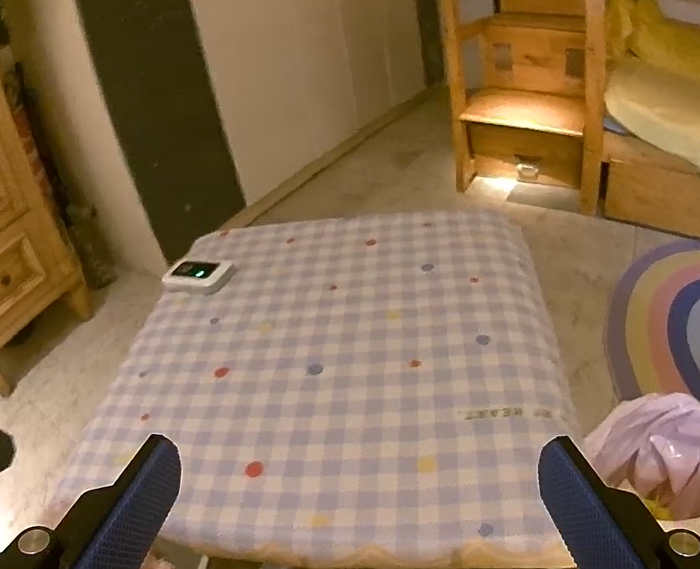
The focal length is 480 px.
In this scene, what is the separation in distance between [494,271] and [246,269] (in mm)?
314

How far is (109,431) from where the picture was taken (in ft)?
1.382

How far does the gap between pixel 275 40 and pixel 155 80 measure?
53.8 centimetres

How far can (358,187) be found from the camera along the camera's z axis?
5.795ft

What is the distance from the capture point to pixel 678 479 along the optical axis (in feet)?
1.656

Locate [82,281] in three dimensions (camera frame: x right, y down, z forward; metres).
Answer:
(-0.838, -0.021, 1.331)

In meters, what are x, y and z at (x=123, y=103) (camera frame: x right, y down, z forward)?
(-0.611, -0.499, 1.124)

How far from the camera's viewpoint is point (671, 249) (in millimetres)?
1179

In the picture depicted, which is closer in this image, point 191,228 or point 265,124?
point 191,228

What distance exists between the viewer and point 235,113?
148.5 cm

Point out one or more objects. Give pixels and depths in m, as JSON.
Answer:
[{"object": "checkered table", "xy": [337, 376], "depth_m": 0.438}]

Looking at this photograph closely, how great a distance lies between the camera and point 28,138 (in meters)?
1.266

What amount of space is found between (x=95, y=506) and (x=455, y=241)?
21.91 inches

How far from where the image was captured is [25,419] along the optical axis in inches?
41.39

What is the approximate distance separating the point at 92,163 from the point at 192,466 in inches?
48.54

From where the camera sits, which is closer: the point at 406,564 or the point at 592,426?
the point at 406,564

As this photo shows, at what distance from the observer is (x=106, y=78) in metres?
1.056

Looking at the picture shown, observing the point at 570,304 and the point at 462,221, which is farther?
the point at 570,304
